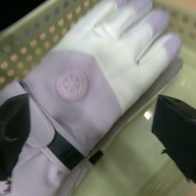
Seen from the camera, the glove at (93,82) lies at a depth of 162 mm.
